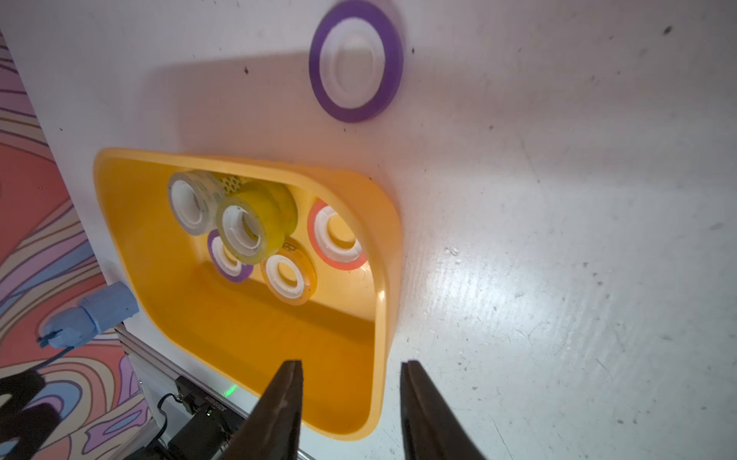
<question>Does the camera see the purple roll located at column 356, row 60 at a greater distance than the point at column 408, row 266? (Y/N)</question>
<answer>N</answer>
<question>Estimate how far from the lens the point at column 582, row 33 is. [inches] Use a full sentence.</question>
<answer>Measured from the camera, the point at column 582, row 33 is 4.1 inches away.</answer>
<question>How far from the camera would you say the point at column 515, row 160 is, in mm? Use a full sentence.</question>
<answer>In this image, the depth of the point at column 515, row 160 is roughly 128 millimetres.</answer>
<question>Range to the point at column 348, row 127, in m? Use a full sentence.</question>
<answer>Seen from the camera, the point at column 348, row 127 lies at a depth of 0.161 metres.</answer>
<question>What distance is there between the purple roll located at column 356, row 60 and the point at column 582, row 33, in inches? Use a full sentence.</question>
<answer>The Euclidean distance from the purple roll located at column 356, row 60 to the point at column 582, row 33 measures 4.0 inches.</answer>
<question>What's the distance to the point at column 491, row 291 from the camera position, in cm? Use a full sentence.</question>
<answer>Looking through the camera, the point at column 491, row 291 is about 15.5 centimetres away.</answer>
